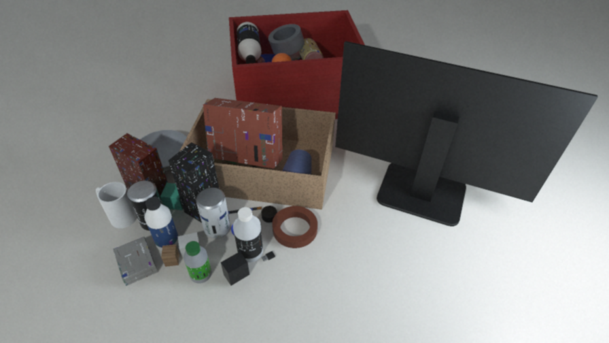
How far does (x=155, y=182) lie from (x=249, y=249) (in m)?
0.32

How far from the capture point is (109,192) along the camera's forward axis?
1059mm

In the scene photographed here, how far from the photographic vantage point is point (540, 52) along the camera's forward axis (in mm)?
1688

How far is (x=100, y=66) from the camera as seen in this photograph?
1582 mm

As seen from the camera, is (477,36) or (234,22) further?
(477,36)

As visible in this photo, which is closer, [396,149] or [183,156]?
[183,156]

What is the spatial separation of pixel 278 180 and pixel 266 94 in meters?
0.33

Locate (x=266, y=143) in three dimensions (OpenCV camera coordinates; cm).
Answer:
(-9.7, -7.3, 110.0)

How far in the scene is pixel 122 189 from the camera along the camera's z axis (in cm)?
106.3

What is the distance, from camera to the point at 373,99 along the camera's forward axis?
1014 millimetres

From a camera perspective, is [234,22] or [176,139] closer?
[176,139]

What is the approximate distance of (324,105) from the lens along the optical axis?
1338 mm

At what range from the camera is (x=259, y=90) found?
4.128ft

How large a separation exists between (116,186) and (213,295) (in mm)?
371

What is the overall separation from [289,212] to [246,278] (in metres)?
0.20

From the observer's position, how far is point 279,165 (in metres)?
1.23

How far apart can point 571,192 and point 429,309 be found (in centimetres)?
57.6

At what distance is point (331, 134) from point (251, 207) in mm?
289

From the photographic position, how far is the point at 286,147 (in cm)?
128.5

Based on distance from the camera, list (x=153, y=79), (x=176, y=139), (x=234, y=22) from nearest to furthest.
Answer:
1. (x=176, y=139)
2. (x=234, y=22)
3. (x=153, y=79)

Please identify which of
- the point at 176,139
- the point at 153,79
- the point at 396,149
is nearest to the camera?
the point at 396,149

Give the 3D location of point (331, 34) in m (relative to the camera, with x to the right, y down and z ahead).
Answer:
(0.093, -0.476, 1.482)

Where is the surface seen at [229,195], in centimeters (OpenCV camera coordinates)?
(-20.1, 6.5, 114.4)
